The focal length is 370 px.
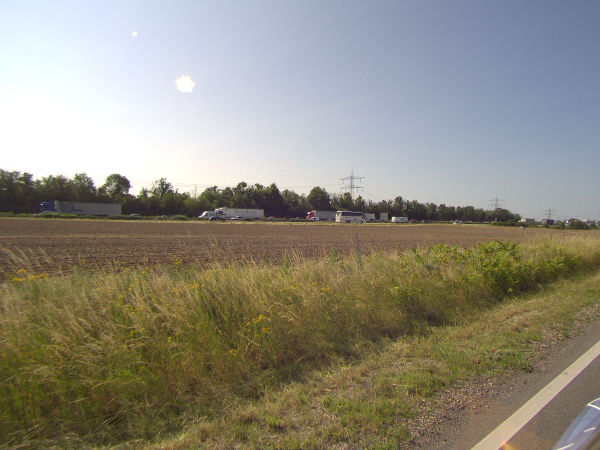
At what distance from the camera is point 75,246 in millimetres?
13652

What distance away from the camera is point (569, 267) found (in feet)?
39.0

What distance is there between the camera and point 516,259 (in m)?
9.33

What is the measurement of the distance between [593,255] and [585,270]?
145 centimetres

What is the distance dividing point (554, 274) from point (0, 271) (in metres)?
14.1

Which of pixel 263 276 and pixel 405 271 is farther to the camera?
pixel 405 271

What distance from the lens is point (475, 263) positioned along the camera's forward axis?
8847mm

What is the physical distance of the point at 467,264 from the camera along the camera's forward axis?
9.95 metres

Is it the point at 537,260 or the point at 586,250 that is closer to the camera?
the point at 537,260

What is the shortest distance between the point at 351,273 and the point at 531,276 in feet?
19.6

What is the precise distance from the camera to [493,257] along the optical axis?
9082mm

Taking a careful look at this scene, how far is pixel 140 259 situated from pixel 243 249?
4.69 m

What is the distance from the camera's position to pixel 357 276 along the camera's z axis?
21.6 ft

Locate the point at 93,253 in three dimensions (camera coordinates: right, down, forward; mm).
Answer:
(-6528, 859, 11759)

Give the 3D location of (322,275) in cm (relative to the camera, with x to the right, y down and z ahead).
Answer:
(45, 96, 733)

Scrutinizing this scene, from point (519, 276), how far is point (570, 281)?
205 cm

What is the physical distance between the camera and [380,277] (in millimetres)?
7006

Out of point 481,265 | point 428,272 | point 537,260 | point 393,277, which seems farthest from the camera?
point 537,260

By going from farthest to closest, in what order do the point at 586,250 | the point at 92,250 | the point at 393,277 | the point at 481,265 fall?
1. the point at 586,250
2. the point at 92,250
3. the point at 481,265
4. the point at 393,277

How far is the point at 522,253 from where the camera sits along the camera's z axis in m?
11.5

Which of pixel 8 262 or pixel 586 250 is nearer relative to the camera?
pixel 8 262

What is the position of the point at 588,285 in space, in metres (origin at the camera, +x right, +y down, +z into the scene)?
(7.25, 1.46, 9.35)

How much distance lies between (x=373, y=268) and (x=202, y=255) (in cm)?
723
